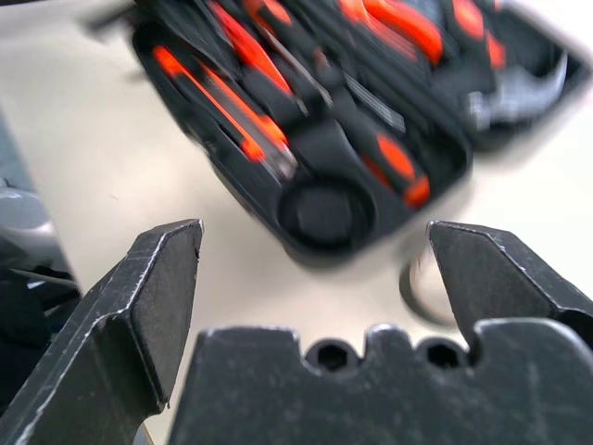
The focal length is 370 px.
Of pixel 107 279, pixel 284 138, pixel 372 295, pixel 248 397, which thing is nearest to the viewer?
pixel 248 397

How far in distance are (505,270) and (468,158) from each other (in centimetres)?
17.1

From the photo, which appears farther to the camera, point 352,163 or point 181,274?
point 352,163

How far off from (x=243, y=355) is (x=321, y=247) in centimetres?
15.3

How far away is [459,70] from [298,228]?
168 mm

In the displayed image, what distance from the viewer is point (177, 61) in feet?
0.844

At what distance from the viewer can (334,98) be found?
24.4 cm

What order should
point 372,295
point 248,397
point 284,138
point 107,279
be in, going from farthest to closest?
point 284,138, point 372,295, point 107,279, point 248,397

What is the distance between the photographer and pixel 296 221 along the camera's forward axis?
205 mm

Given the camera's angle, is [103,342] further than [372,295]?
No

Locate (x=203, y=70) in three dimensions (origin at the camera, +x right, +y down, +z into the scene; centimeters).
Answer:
(-6.2, -10.5, 25.6)

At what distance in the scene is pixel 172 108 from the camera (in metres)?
0.236

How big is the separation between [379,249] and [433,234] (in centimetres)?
10.1

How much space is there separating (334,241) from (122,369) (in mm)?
152

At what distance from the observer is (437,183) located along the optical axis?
0.221 metres

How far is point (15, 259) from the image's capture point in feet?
1.144

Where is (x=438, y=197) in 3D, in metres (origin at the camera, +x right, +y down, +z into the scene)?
(0.086, -0.014, 0.214)

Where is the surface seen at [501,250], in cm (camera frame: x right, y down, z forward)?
(4.1, 0.6, 7.1)

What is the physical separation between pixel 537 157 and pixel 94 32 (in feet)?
1.097

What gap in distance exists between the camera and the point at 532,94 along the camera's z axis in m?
0.247

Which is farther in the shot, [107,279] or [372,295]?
[372,295]

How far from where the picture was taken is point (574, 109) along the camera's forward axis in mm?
244

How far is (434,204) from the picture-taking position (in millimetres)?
214
